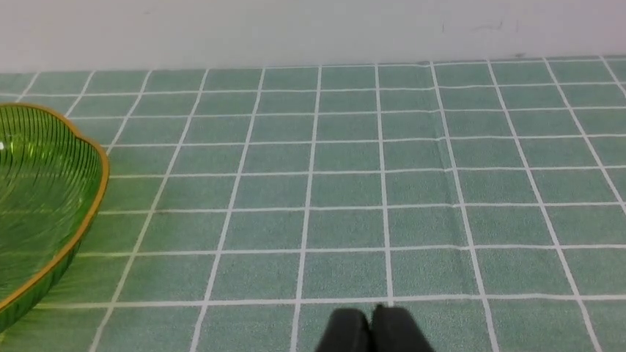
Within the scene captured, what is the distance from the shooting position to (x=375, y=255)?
373 mm

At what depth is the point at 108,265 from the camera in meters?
0.379

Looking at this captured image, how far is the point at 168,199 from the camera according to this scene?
1.404ft

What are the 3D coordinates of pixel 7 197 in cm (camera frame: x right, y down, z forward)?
(-19.2, 1.4, 43.3)

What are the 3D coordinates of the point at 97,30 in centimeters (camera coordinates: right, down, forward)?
(-17.8, -12.1, 56.6)

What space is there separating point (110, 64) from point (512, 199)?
1.192 feet

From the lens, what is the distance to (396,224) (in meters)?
0.394

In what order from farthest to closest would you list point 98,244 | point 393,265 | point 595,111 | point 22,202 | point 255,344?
point 595,111 > point 22,202 > point 98,244 > point 393,265 > point 255,344

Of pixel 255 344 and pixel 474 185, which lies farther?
pixel 474 185

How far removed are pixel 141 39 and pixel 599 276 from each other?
1.332ft

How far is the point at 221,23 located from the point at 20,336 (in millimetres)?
307

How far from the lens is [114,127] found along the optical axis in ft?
1.663

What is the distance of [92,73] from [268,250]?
28.8 cm

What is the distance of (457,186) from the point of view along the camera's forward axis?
1.381ft

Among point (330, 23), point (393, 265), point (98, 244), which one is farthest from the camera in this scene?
point (330, 23)

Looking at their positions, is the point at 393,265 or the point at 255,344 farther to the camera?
the point at 393,265

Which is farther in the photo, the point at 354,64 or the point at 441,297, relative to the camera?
the point at 354,64

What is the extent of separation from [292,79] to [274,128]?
3.10 inches

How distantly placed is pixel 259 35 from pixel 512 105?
0.216 m

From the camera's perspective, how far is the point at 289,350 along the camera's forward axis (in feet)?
1.051

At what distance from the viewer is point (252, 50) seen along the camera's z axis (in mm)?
570

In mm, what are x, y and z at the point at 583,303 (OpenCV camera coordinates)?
(138, 65, 333)

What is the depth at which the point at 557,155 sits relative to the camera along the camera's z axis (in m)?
0.443
